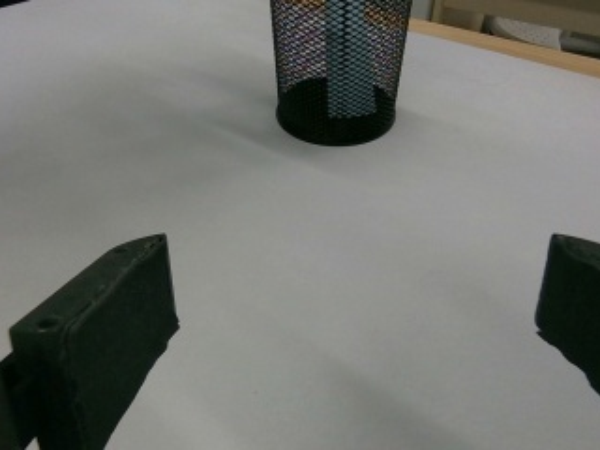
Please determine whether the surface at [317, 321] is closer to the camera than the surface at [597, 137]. Yes.
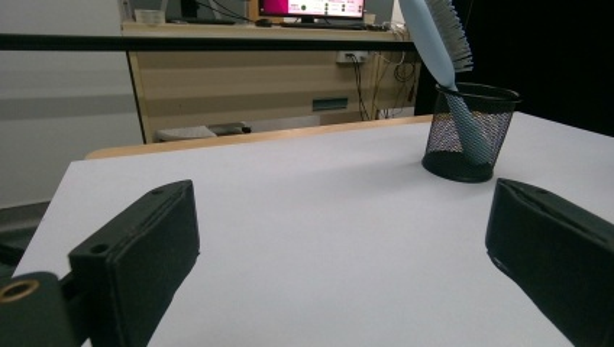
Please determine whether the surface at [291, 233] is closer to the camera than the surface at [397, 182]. Yes.
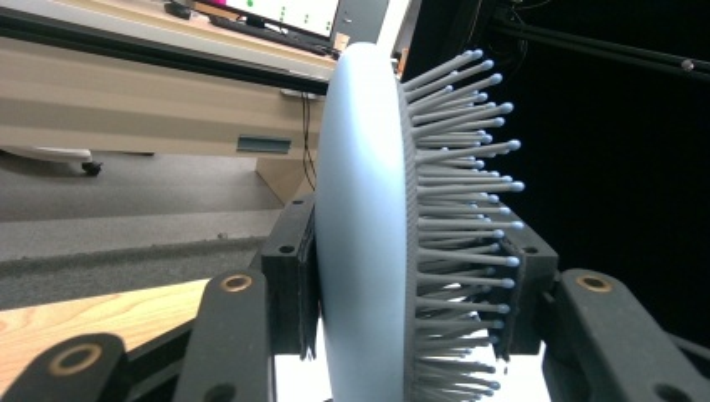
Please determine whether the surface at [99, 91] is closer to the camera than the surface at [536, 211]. Yes.
